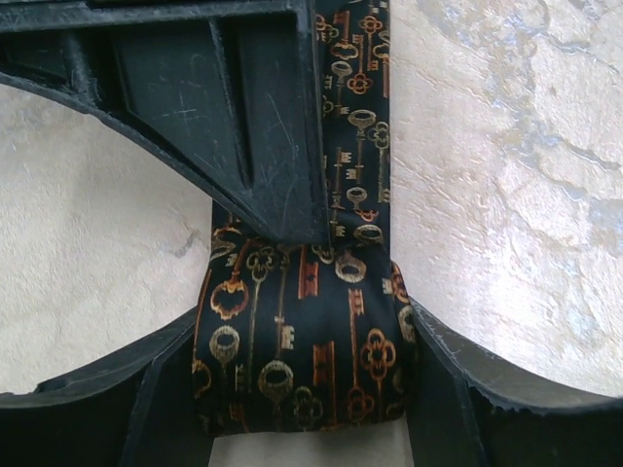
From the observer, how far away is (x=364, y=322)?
11.5 centimetres

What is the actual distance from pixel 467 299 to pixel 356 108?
3.34 inches

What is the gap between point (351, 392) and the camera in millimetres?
112

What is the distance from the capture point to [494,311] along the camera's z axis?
5.94 inches

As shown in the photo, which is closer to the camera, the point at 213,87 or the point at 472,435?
the point at 472,435

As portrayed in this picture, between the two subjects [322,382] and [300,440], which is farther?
[300,440]

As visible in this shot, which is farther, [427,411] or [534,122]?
[534,122]

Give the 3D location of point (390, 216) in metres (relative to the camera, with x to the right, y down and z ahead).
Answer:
(0.032, -0.007, 0.167)

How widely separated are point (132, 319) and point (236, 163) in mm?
76

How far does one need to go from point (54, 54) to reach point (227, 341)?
87mm

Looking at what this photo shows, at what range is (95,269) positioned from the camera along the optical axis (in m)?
0.166

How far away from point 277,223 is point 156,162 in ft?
0.273

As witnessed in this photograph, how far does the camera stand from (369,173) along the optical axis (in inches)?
6.10

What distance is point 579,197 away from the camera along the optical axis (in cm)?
16.5

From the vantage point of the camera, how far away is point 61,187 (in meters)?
0.179

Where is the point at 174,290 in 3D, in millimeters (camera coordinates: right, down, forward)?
(-51, 21, 161)

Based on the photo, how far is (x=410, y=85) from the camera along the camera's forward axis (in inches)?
7.42
